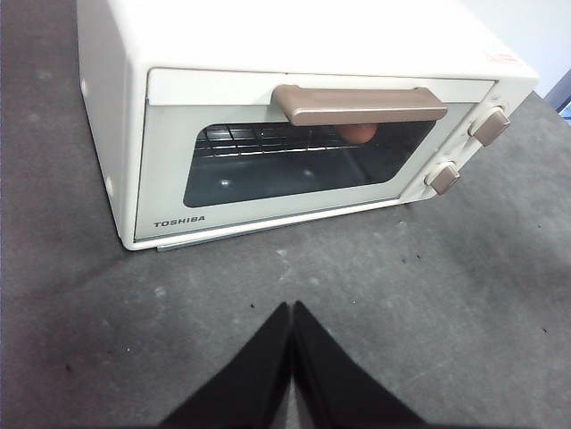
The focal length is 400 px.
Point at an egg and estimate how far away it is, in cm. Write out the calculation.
Location: (353, 133)
Edges: (338, 133), (375, 133)
Span in the image = 375 - 338 = 37 px
True span ≈ 2.9 cm
Depth = focal length · true span / span in the image = 400 · 2.9 / 37 = 31.4 cm
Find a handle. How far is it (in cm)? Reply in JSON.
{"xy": [306, 106], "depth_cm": 24.4}
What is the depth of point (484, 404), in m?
0.381
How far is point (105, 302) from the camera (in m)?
0.322
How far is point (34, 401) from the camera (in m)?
0.266
